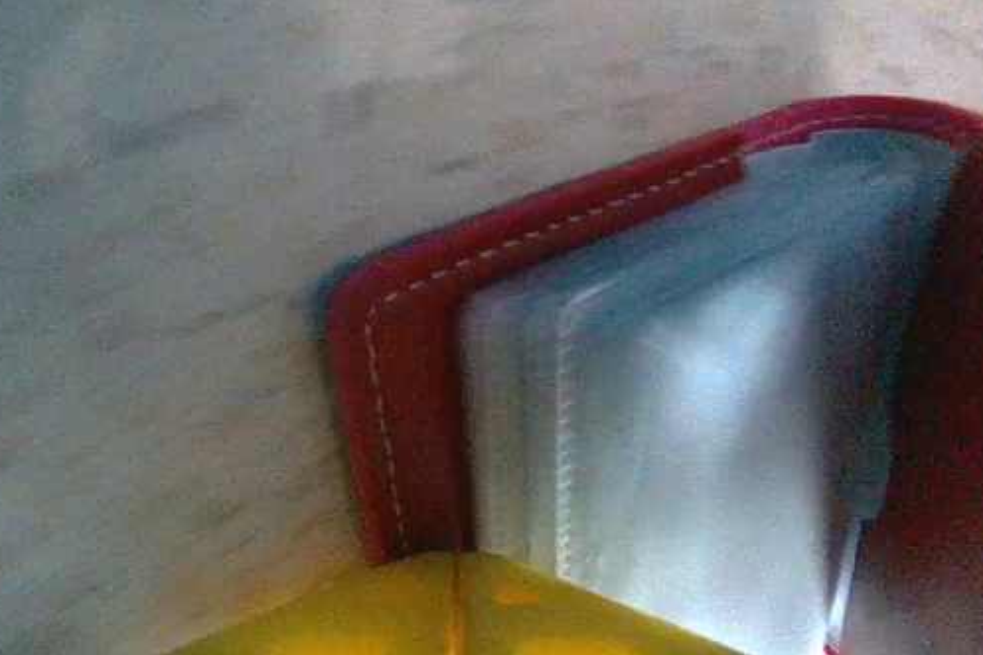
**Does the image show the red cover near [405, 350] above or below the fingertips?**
Above.

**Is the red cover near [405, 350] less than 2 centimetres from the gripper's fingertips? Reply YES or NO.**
NO.

